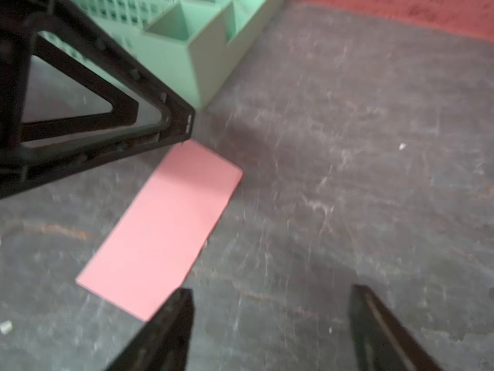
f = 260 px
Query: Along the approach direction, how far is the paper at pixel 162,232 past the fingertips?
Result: 0.127 m
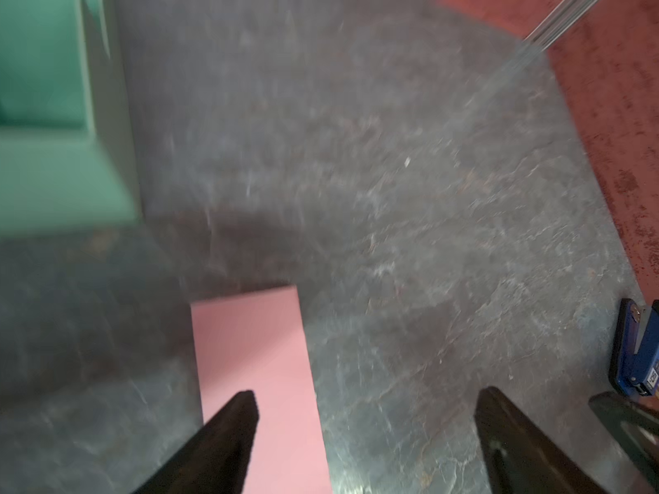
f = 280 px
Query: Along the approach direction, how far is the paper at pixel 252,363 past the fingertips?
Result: 0.075 m
